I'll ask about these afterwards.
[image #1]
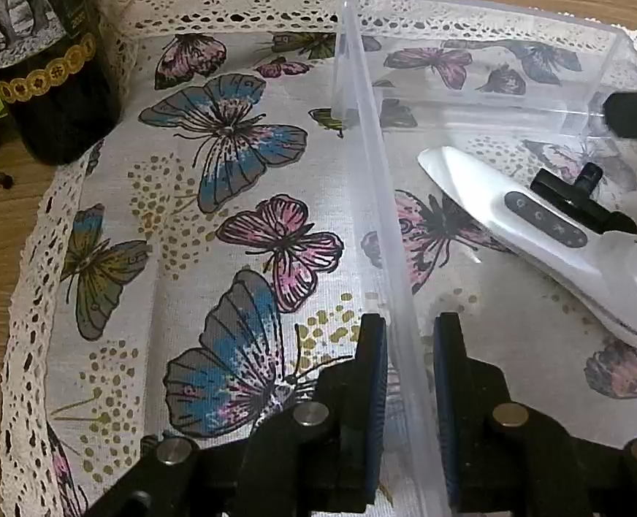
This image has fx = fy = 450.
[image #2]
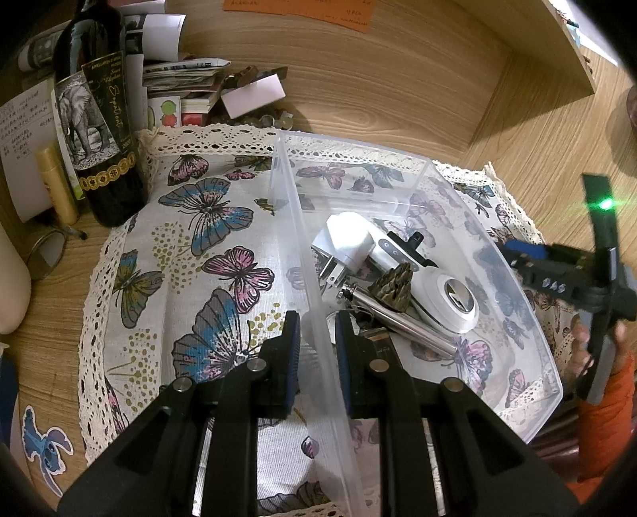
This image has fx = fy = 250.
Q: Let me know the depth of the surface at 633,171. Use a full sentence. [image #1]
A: In camera coordinates, the surface at 633,171 has a depth of 224 mm.
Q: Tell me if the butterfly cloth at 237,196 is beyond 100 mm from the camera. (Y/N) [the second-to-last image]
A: Y
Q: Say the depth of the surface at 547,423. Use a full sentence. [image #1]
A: Along the camera's viewing axis, the surface at 547,423 is 71 mm out.
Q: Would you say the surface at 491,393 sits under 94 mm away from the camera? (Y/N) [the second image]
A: N
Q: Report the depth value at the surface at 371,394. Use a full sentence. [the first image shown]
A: Along the camera's viewing axis, the surface at 371,394 is 86 mm out.
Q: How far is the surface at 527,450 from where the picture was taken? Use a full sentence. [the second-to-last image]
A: The distance between the lens and the surface at 527,450 is 66 mm.
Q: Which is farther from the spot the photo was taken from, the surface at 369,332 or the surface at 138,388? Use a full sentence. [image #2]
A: From the camera's viewpoint, the farther of the surface at 369,332 and the surface at 138,388 is the surface at 369,332.
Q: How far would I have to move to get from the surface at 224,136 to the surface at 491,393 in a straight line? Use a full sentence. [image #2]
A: The vector from the surface at 224,136 to the surface at 491,393 has a length of 363 mm.
